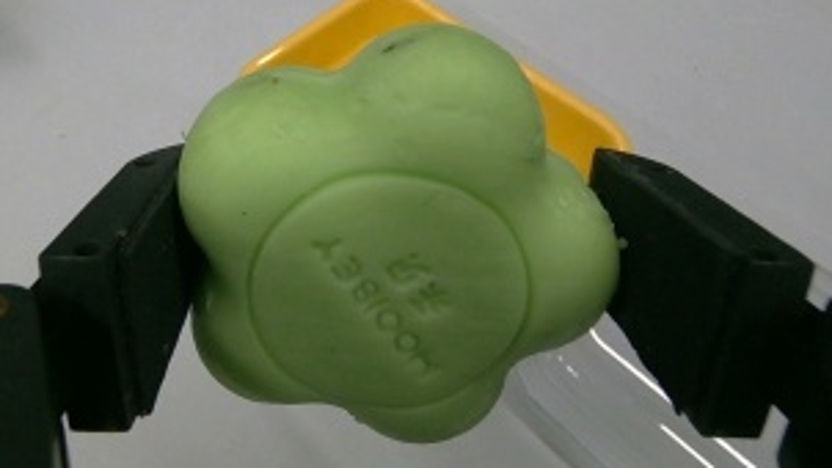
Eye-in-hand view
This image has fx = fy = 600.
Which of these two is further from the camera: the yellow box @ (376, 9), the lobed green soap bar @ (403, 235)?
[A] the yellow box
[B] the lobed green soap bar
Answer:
[A] the yellow box
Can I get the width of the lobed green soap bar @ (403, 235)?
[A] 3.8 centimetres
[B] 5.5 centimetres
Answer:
[B] 5.5 centimetres
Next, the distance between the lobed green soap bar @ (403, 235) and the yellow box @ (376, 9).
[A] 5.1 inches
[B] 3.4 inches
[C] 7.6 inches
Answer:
[C] 7.6 inches
